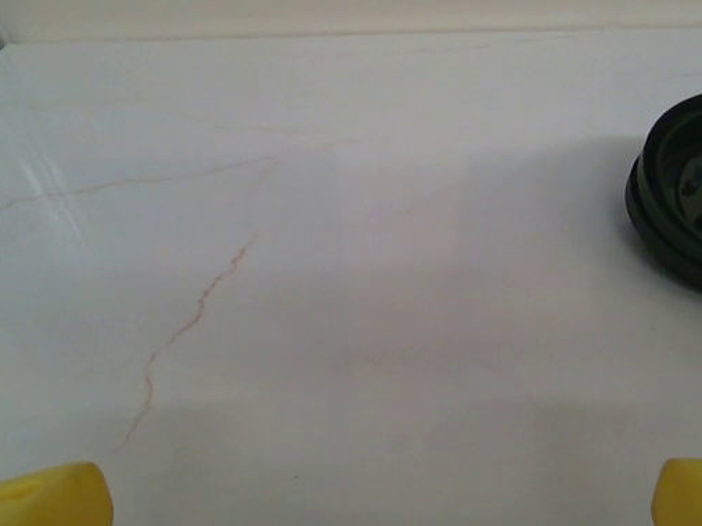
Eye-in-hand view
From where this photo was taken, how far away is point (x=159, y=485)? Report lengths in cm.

16.3 centimetres from the camera.

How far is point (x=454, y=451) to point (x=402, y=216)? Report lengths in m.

Just about 0.115 metres.

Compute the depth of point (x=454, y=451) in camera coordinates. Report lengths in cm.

Roughly 16.5 centimetres from the viewpoint.

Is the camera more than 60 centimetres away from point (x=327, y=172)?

no

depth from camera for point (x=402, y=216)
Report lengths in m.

Maybe 0.248 metres.

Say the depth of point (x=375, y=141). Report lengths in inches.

Maybe 11.6 inches.

